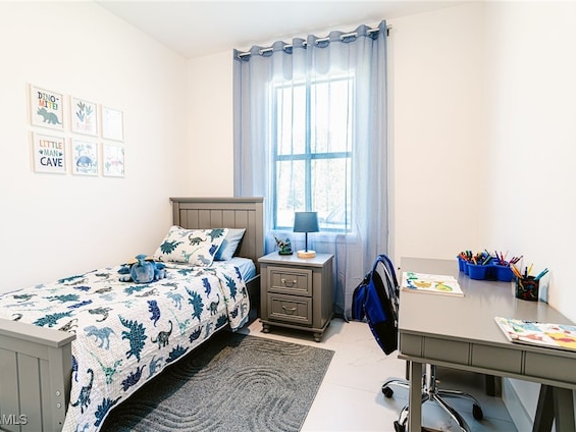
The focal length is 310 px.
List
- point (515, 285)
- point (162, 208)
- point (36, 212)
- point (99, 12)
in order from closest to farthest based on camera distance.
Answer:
1. point (515, 285)
2. point (36, 212)
3. point (99, 12)
4. point (162, 208)

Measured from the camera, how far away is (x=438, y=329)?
1.06 metres

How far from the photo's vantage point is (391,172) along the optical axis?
2.82 m

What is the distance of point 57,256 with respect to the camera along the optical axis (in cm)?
220

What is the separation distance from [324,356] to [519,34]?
2.36 metres

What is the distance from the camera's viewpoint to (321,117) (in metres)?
2.94

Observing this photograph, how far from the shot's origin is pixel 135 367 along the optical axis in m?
1.58

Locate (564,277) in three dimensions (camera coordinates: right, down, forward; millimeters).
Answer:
(1087, 243, 1221)

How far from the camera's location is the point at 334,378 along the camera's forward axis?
1.99m

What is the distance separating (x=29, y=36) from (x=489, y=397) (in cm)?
367

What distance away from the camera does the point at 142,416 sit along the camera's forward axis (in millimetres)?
1640

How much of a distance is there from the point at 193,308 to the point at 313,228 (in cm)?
120

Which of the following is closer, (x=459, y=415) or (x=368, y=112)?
(x=459, y=415)

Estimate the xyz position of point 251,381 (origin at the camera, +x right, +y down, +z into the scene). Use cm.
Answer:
(-24, 106, 195)

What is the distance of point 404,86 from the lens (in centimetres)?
276

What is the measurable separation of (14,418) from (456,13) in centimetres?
389

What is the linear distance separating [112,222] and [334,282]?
2.10m

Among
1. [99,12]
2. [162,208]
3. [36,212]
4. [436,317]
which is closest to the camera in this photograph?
[436,317]

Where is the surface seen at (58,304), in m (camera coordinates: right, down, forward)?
(-1.26, 0.49, 1.66)

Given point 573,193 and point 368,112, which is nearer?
point 573,193

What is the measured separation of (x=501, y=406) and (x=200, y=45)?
3.84 m

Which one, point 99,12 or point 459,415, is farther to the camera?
point 99,12

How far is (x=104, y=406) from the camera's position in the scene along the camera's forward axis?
1.42 m
